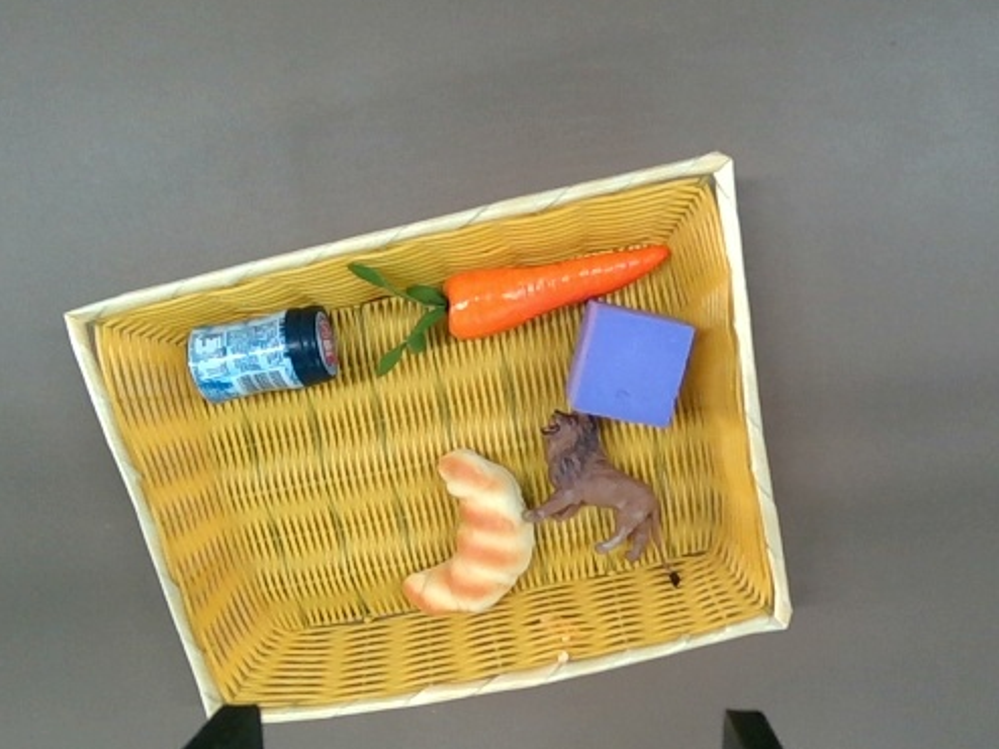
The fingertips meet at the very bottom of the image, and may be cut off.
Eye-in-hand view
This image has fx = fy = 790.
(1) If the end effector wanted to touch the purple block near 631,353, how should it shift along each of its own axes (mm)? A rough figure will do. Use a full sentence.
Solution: The arm brings its fingertips to the purple block near 631,353 by translating the gripper 60 mm right, 77 mm up and 303 mm forward.
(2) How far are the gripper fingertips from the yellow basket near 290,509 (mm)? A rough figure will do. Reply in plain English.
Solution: Straight-line range from the fingertips to the yellow basket near 290,509: 415 mm.
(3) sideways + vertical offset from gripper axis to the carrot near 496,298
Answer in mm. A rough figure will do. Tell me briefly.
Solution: It's 20 mm left and 110 mm up.
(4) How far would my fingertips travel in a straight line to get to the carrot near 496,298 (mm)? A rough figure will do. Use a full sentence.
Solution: Right now, the carrot near 496,298 is 344 mm from the gripper tips.
